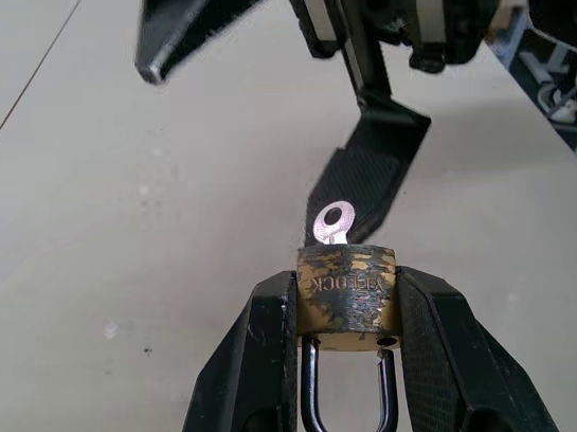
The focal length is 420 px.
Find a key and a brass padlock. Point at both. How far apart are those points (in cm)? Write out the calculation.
Key: pixel (335, 221), depth ≈ 11.7 cm
Brass padlock: pixel (347, 297), depth ≈ 9.0 cm
Difference across the image ≈ 1.8 cm
Depth difference = 11.7 - 9.0 = 2.7 cm
Straight-line distance = sqrt(difference across the image^2 + depth difference^2) = sqrt(1.8^2 + 2.7^2) = 3.2 cm
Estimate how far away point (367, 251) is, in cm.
9.5
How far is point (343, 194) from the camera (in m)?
0.123
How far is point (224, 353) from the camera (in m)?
0.073
